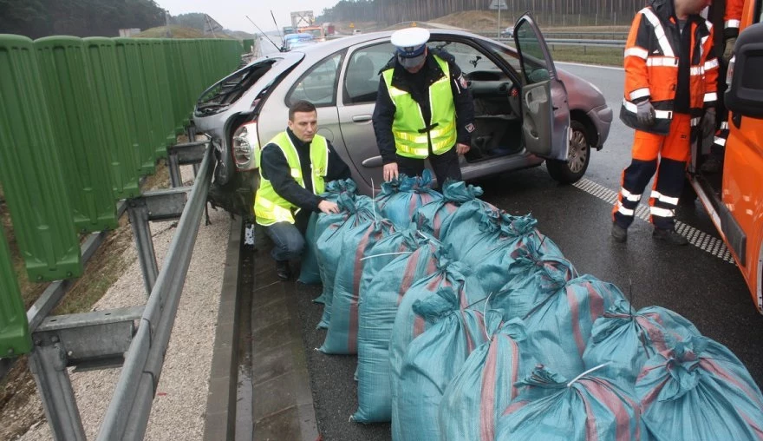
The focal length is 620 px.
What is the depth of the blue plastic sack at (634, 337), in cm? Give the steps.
Edge pixels: (586, 368), (670, 310)
True size ~ 33.0 cm
Apparent size = sqrt((670 - 586)**2 + (368 - 310)**2) = 102 px
Distance from the camera = focal length * true size / apparent size = 620 * 33.0 / 102 = 200.6 cm
